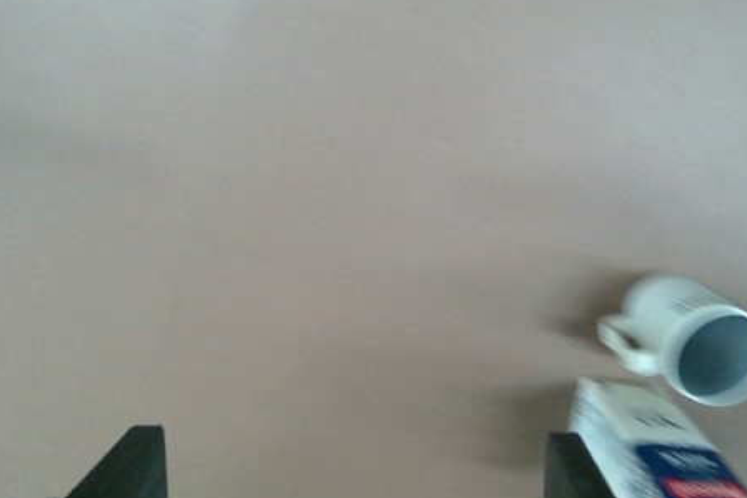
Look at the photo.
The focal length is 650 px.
<question>How much approach distance remains between the fingertips and the milk @ (677, 467)? I need it in inches. Just the number.</question>
<answer>12.2</answer>
<question>To line the hand up with the milk @ (677, 467), how far left or right, and how far up or down? I need it in inches. Just the number. Count right and up as positive.</question>
<answer>+8.7, -5.9</answer>
